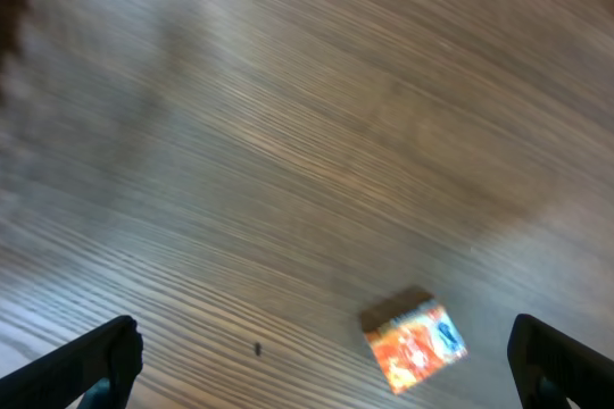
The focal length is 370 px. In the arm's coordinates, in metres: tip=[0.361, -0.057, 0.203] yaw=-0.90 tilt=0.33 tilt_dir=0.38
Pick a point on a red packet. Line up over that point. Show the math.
Red packet: at (417, 342)
Spot straight below the gripper: (299, 209)
Offset right in the image: about 0.098 m
Offset up in the image: about -0.108 m
Image right, in the arm's axes = (cos(yaw), sin(yaw)) = (cos(-0.90), sin(-0.90)) = (0.622, -0.783)
Image up, in the arm's axes = (-sin(yaw), cos(yaw)) = (0.783, 0.622)
Move = offset right * image right + offset up * image up = 0.098 * (0.622, -0.783) + (-0.108) * (0.783, 0.622) = (-0.024, -0.144) m
Goal = tip + move = (0.361, -0.057) + (-0.024, -0.144) = (0.337, -0.201) m
Distance to move = sqrt((-0.024)^2 + (-0.144)^2) = 0.146 m
Lined up already (within 0.02 m)? 0.146 >= 0.02, so no
